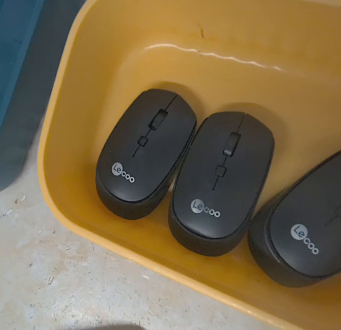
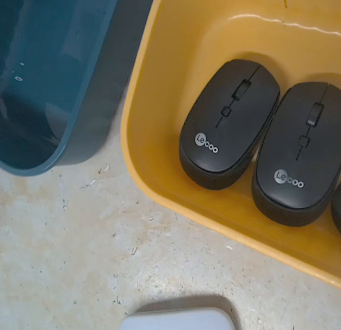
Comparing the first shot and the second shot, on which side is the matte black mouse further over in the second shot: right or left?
right
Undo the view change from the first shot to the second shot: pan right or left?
right
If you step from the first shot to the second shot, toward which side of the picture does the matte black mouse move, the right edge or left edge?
right edge
